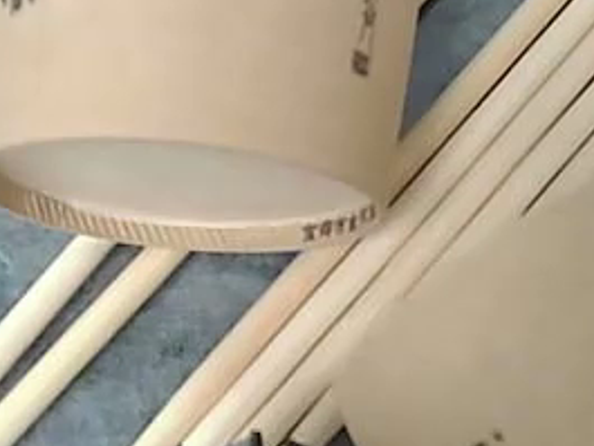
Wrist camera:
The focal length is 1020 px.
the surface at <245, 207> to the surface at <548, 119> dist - 0.044 meters
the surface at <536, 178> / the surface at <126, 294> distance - 0.059 meters
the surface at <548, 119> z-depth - 0.141 meters
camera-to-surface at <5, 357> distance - 0.139 meters
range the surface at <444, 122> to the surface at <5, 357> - 0.070 meters
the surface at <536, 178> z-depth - 0.140 meters
